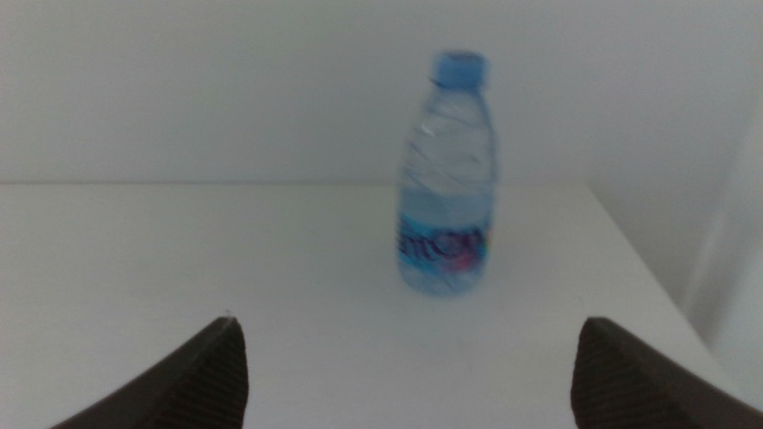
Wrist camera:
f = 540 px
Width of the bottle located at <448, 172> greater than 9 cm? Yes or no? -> No.
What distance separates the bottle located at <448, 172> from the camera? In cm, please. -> Depth: 32.8 cm.
